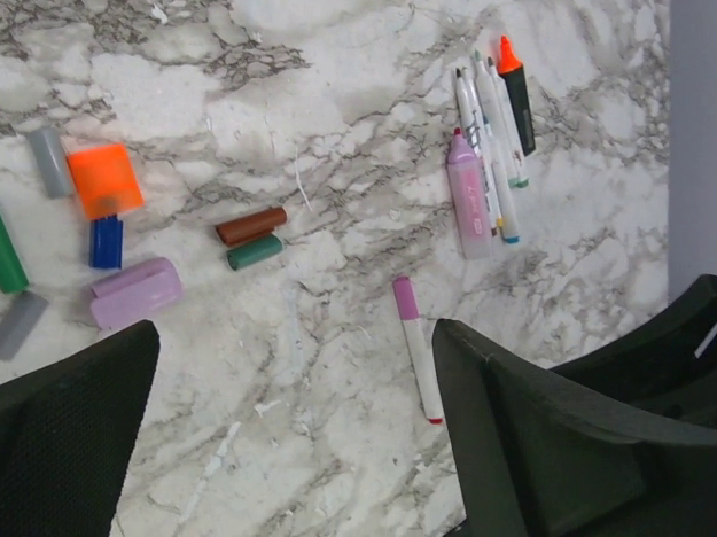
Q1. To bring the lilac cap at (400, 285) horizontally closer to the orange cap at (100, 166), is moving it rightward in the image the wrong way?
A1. yes

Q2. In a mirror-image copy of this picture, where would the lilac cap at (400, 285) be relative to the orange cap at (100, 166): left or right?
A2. left

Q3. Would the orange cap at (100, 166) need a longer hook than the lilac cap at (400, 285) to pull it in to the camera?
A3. no

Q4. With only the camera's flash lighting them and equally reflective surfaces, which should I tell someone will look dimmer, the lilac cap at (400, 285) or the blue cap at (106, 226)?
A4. the lilac cap

